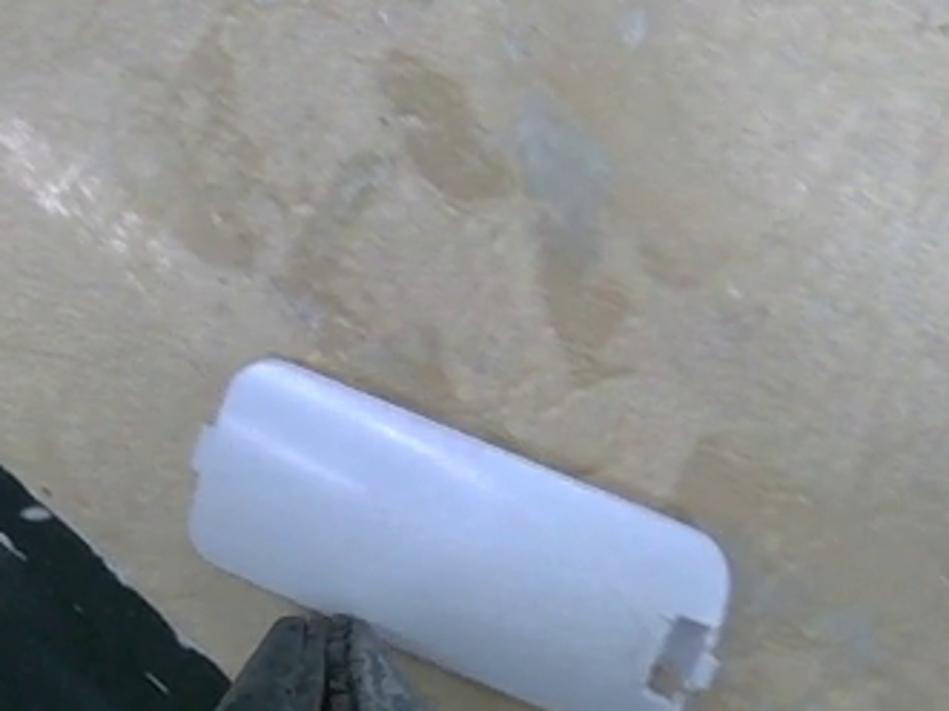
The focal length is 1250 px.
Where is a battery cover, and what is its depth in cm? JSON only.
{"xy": [454, 546], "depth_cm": 14.3}
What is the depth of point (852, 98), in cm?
12.8
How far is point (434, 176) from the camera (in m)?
0.138
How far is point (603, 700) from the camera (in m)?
0.144
